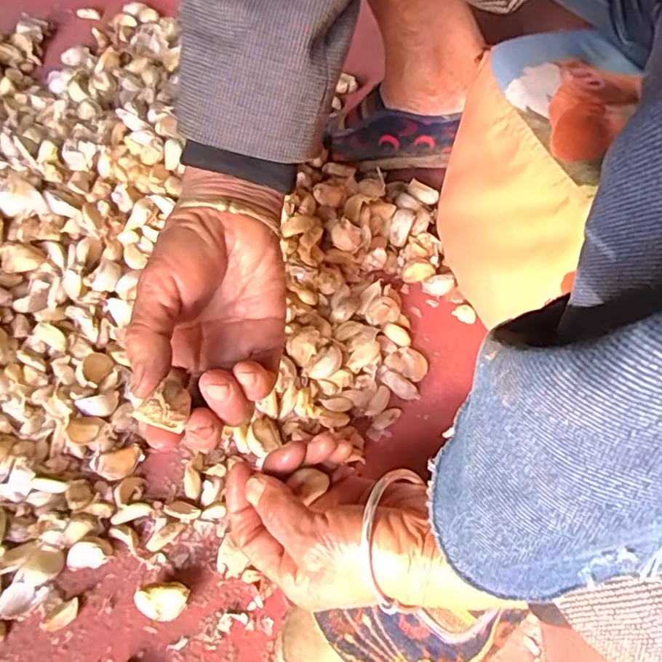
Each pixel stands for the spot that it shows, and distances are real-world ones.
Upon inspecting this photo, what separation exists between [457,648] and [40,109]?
0.615 m

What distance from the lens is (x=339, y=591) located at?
0.879 ft

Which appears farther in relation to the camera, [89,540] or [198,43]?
[89,540]

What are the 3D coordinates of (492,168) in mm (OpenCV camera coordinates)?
(111, -112, 387)

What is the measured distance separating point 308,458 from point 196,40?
0.757 ft

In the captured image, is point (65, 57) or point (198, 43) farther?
point (65, 57)

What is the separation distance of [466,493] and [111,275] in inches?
13.76

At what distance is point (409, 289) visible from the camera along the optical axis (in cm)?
47.3

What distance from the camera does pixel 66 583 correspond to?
349 mm

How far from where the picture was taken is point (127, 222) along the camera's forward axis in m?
0.439

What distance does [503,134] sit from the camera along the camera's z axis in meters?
0.369

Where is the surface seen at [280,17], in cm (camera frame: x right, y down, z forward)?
(-2.5, -15.5, 27.7)

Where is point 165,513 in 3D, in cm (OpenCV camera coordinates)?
(-10.9, 12.0, 37.0)

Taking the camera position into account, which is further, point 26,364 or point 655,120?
point 26,364

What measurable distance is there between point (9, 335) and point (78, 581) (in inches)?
6.98

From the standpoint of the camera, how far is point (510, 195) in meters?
0.375

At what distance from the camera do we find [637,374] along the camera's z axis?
0.283ft

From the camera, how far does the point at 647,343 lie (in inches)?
3.34

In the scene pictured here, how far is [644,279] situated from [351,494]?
0.765 ft

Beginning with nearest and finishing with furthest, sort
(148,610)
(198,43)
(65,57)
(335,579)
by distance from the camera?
(335,579) < (198,43) < (148,610) < (65,57)

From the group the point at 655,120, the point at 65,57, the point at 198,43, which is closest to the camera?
the point at 655,120

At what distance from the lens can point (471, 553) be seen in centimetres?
15.6

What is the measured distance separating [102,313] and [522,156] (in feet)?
1.052
